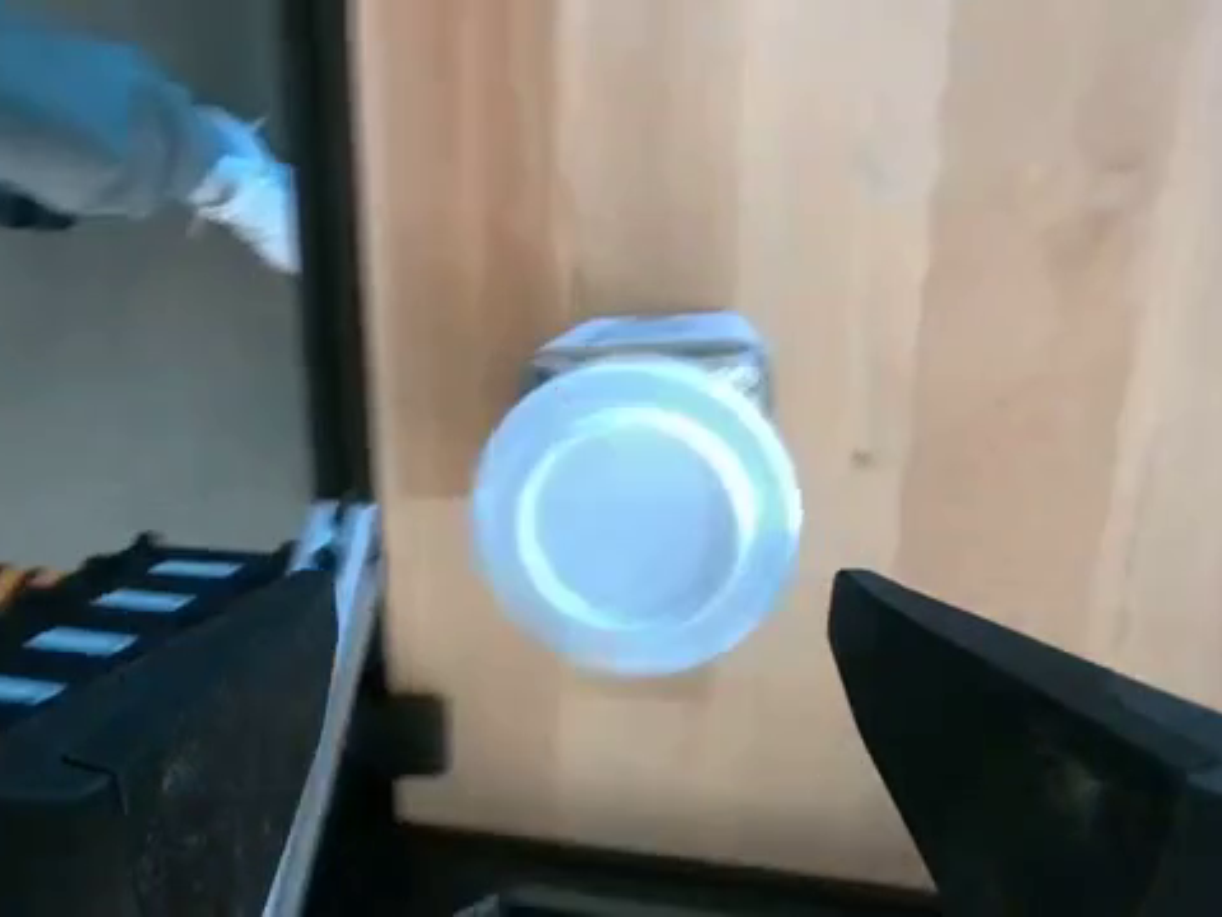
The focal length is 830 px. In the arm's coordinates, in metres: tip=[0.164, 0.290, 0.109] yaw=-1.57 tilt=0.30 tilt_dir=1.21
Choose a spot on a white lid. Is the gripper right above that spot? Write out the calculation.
White lid: pixel (637, 487)
Going straight down, the gripper lands at: (596, 586)
Error right in the picture ≈ 0.005 m
Error up in the picture ≈ 0.014 m
Picture right, in the arm's axes = (cos(yaw), sin(yaw)) = (cos(-1.57), sin(-1.57)) = (0.001, -1.000)
Picture up, in the arm's axes = (-sin(yaw), cos(yaw)) = (1.000, 0.001)
Move = error right × picture right + error up × picture up = 0.005 × (0.001, -1.000) + 0.014 × (1.000, 0.001) = (0.014, -0.005) m
New position = tip + move = (0.164, 0.290) + (0.014, -0.005) = (0.178, 0.285) m
Length of the move = √(0.014² + (-0.005)²) = 0.015 m
Lined up (within 0.02 m)? 0.015 < 0.02, so yes
